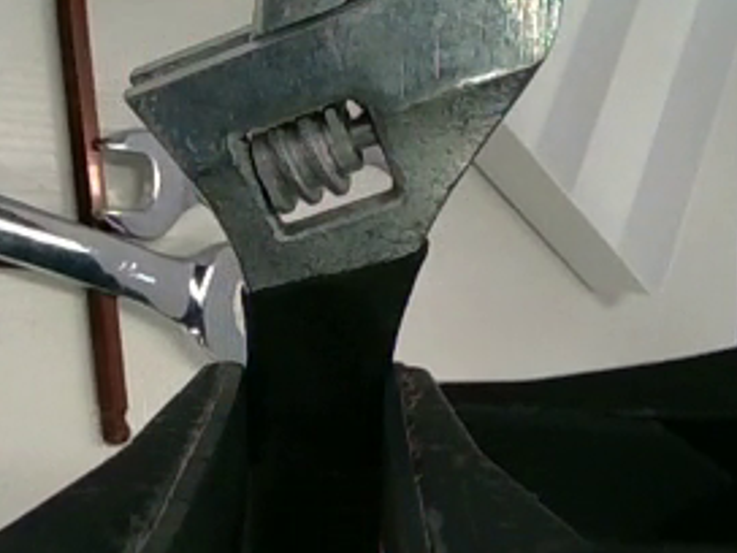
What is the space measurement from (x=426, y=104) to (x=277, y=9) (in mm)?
20

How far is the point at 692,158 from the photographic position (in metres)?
0.631

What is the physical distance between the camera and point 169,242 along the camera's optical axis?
384mm

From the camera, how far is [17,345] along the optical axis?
34.1 centimetres

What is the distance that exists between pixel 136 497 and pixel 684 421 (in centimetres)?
10.3

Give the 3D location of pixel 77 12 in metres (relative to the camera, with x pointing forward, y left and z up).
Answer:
(0.342, 0.095, 0.086)

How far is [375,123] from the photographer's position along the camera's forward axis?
0.393 feet

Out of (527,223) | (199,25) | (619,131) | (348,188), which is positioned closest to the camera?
(348,188)

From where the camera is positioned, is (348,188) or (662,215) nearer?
(348,188)

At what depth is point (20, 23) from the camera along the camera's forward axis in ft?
1.100

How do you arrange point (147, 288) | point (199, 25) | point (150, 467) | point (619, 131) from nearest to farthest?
point (150, 467) < point (147, 288) < point (199, 25) < point (619, 131)

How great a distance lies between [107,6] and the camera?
359 mm

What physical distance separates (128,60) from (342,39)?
268 mm

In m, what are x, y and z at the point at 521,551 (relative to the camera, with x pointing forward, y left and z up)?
(0.082, -0.012, -0.021)

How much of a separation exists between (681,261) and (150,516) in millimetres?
626

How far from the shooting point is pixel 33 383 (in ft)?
1.135

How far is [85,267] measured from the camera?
0.342 meters

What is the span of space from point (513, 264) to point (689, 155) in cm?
16.2

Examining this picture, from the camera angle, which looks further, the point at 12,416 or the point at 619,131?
the point at 619,131

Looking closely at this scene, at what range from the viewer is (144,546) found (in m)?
0.085

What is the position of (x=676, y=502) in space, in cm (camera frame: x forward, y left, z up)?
(17.7, -5.1, -3.8)

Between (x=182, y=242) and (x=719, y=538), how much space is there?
25.1 centimetres

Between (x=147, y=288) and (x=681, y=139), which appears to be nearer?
(x=147, y=288)
